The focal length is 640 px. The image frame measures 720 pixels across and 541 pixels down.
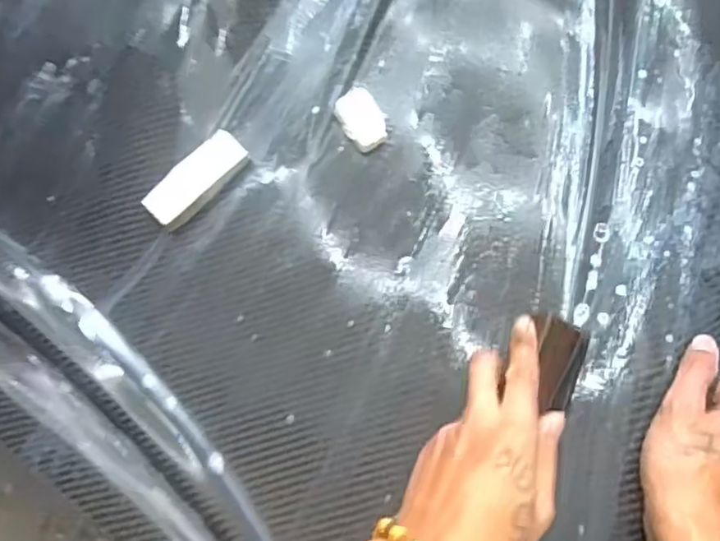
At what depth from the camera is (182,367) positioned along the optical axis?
48.8 centimetres

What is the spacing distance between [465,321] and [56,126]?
0.38m

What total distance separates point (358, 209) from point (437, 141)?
0.278ft

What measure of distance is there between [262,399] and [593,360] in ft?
0.78

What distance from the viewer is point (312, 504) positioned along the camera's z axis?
17.30 inches

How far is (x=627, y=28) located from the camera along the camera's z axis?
0.52 metres

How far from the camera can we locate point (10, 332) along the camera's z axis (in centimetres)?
53.0

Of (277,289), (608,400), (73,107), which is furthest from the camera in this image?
(73,107)

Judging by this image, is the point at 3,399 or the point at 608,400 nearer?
the point at 608,400

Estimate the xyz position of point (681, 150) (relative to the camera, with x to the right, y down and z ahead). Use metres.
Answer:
(0.243, -0.091, 0.485)

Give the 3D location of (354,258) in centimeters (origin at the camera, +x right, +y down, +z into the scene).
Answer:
(-0.4, -0.9, 49.1)

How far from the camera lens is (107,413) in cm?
48.2

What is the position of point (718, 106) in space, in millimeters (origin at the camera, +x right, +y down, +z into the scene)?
(283, -129, 504)

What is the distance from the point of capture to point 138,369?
19.16 inches

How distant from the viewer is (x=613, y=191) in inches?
18.92

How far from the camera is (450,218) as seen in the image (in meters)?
0.49

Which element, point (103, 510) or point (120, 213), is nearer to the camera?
point (103, 510)

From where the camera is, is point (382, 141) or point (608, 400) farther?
point (382, 141)

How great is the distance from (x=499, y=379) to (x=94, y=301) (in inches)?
12.65

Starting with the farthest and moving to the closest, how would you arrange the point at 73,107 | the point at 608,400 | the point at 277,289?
the point at 73,107
the point at 277,289
the point at 608,400

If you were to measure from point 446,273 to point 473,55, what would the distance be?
0.645 feet

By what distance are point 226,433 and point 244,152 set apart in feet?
0.72

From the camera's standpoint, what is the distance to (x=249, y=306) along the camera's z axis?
1.622 ft
